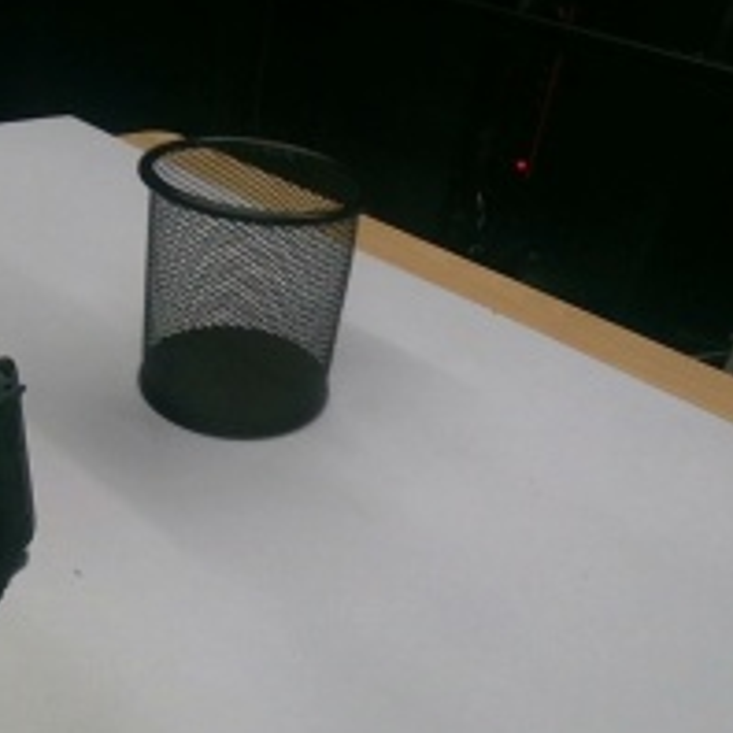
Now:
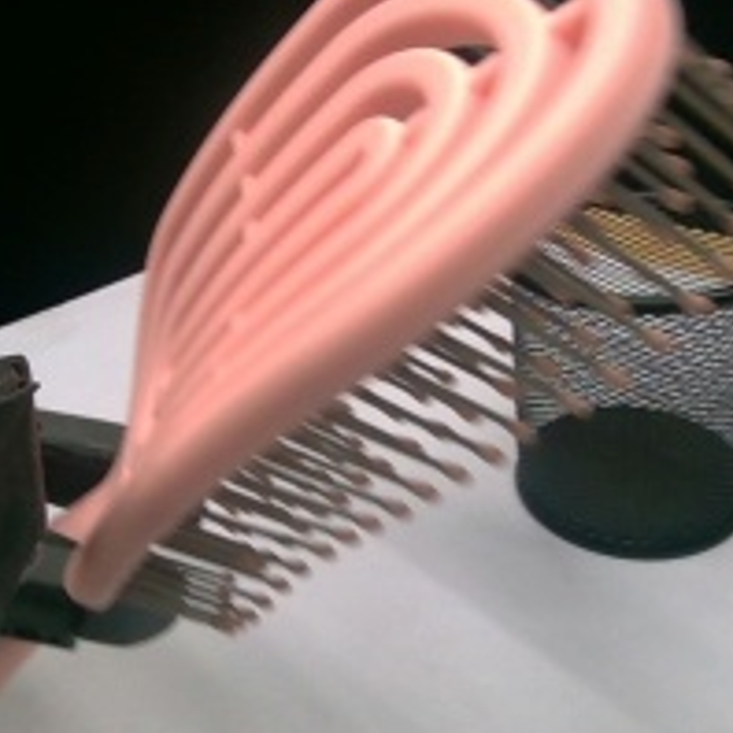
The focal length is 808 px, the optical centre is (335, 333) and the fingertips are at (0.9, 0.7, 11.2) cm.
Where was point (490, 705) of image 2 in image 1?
[57, 526]
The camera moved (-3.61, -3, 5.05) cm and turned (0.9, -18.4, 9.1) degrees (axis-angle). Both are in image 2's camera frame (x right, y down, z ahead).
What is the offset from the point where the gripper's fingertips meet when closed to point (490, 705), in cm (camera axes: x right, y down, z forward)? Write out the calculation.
Match in image 1: (57, 526)
Lens distortion: small
Corrected for the turn = (57, 526) rotated by (-0.9, 18.4, -9.1) degrees = (358, 549)
Parallax in y = 549 - 705 = -156 px
Pixels from centre = 549 - 333 = 216 px
Depth = (focal length * move down - pixels from centre * move ahead) / parallax = (808 * (-3) - 216 * 5.05) / (-156) = (-2424 - 1090.8) / (-156) = -3514.8 / (-156) = 22.5 cm
Right of the camera = (x - centre x) * depth / focal length = (490 - 335) * 22.5 / 808 = 4.3 cm
Down from the camera = (y - centre y) * depth / focal length = (705 - 333) * 22.5 / 808 = 10.4 cm
Offset = (right, down, depth) - fingertips = (4.3, 10.4, 22.5) - (0.9, 0.7, 11.2) = (3.4, 9.7, 11.3) cm
Between the fingers? no
